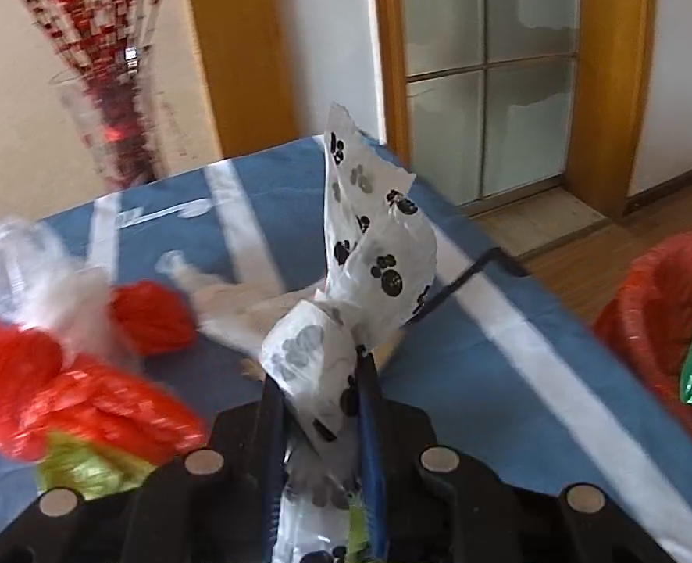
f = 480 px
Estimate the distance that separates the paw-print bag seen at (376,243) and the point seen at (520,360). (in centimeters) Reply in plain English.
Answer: About 18.9cm.
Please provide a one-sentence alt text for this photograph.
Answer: A black gripper holds a white plastic bag with black paw prints above a blue and white surface strewn with other plastic bags.
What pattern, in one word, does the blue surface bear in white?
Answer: Stripes
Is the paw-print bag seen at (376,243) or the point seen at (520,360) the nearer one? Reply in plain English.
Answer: Closer: the paw-print bag
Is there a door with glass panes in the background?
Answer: Yes, there is.
